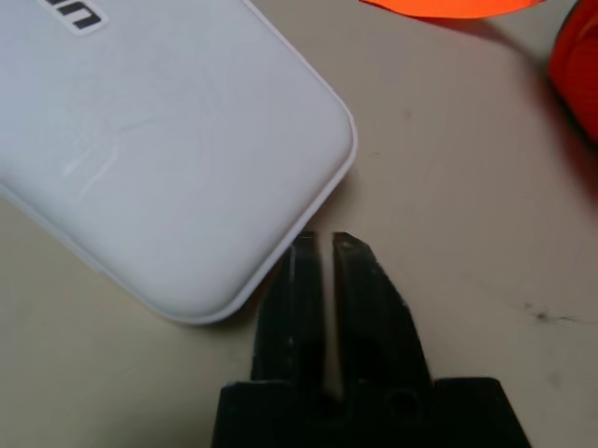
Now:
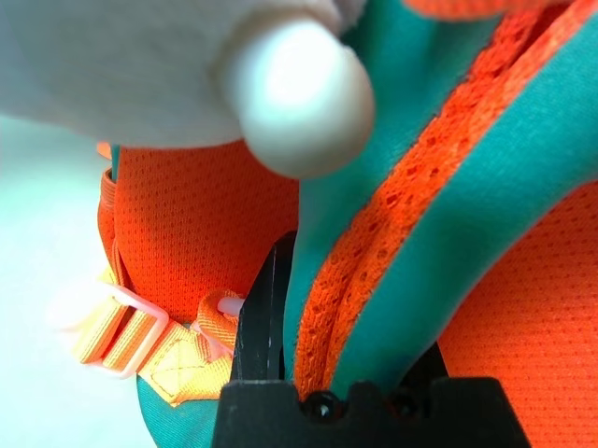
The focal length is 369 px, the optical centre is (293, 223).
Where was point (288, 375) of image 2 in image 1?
moved
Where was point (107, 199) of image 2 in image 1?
out of view
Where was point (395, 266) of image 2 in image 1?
moved
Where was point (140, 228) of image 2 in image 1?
out of view
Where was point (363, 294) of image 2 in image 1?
moved
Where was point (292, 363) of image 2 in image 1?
moved
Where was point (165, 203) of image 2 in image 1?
out of view
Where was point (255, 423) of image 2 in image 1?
moved
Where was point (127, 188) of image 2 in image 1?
out of view
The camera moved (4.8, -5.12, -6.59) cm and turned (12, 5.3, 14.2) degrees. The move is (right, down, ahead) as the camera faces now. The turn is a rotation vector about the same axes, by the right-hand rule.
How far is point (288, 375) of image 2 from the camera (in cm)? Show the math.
In image 1: it moved, so can't triangulate
Estimated depth ≈ 7.3 cm
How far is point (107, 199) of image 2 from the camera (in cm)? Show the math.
In image 1: out of view, so can't triangulate
Estimated depth ≈ 13.6 cm
